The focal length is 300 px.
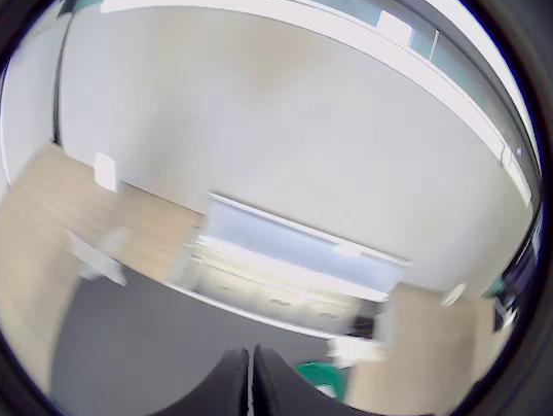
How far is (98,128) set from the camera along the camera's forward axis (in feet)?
1.171

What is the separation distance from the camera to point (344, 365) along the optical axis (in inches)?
12.50

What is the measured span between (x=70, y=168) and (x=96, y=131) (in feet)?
0.425

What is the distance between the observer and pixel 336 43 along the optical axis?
0.719 feet

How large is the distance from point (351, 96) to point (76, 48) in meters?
0.411

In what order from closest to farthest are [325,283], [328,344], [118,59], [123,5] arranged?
[123,5] < [118,59] < [328,344] < [325,283]

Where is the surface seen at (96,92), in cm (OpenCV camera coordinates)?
(-26.3, -17.1, 30.9)

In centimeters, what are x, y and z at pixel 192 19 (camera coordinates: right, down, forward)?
(-8.3, -19.7, 22.4)

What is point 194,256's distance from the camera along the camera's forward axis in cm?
39.0

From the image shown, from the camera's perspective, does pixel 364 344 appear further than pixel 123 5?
Yes

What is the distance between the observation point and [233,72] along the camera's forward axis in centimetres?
26.6

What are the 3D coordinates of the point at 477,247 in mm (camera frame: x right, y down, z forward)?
(340, 69, 336)

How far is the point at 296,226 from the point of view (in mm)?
380

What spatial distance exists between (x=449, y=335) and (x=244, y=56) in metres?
0.569

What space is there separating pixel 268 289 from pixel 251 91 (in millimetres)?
262

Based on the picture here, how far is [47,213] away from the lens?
1.084 feet

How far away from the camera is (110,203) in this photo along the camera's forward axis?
1.306ft

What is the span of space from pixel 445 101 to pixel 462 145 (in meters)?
0.061

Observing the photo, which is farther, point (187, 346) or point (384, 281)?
point (384, 281)

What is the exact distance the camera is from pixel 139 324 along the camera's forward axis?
11.32 inches

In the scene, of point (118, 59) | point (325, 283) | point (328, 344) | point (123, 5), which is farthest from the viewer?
point (325, 283)

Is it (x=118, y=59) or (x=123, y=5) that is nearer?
(x=123, y=5)

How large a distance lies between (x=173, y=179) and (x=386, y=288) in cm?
36.1
